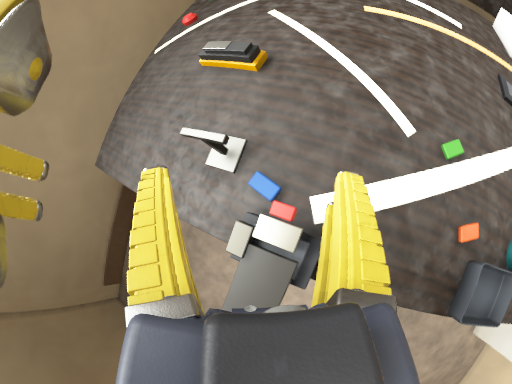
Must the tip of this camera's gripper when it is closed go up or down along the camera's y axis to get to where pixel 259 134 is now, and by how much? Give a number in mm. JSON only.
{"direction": "up", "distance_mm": 109}

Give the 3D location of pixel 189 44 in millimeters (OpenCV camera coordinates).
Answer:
(-231, -512, 516)

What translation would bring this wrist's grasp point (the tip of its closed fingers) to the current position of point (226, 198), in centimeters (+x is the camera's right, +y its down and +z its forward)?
(-5.3, 1.3, 21.4)

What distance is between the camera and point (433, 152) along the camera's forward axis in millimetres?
246

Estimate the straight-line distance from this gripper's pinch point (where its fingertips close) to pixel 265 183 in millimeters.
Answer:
183

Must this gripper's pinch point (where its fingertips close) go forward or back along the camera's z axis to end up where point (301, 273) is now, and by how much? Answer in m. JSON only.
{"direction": "forward", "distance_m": 0.116}

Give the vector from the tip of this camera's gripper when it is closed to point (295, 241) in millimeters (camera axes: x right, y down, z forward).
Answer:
(52, 64, 93)

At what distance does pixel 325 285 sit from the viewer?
92mm

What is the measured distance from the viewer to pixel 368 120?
29.7 centimetres

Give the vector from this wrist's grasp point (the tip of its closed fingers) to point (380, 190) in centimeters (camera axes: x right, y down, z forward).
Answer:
(20.3, -0.2, 12.5)

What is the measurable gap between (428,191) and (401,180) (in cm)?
5.8

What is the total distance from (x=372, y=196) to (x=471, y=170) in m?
0.241

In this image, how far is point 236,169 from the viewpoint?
0.362 metres

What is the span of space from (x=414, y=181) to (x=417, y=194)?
2.2 cm

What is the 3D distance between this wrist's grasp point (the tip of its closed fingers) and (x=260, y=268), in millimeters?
159

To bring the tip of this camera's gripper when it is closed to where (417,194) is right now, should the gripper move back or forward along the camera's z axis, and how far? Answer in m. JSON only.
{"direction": "forward", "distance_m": 0.101}

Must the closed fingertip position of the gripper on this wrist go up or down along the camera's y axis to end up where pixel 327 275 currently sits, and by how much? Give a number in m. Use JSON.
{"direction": "down", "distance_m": 0.047}

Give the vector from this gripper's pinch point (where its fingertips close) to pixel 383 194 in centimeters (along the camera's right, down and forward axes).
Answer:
(20.8, 0.5, 12.2)

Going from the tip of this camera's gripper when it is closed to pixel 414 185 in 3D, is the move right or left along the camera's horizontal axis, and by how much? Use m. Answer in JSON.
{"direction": "right", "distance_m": 0.267}

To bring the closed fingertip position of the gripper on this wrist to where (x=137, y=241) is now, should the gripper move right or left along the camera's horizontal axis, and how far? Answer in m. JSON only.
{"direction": "left", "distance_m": 0.048}
